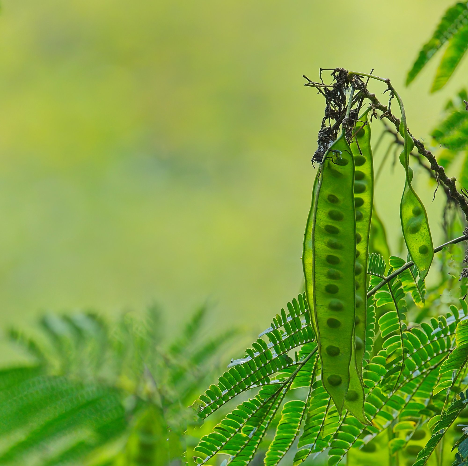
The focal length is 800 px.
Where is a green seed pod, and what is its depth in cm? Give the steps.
Pixel: (360, 259)
Edges: (358, 417), (367, 109)
Apparent size = √((367 - 358)² + (417 - 109)²) = 308 px
True size ≈ 15.7 cm
Distance from the camera = focal length × true size / apparent size = 800 × 15.7 / 308 = 40.8 cm
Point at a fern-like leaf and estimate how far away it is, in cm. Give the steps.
Pixel: (260, 359)
Edges: (199, 416), (308, 314)
Apparent size = √((308 - 199)² + (416 - 314)²) = 149 px
True size ≈ 8.1 cm
Distance from the camera = focal length × true size / apparent size = 800 × 8.1 / 149 = 43.5 cm
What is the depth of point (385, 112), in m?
0.395
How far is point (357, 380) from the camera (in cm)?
39.2
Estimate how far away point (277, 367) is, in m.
0.437
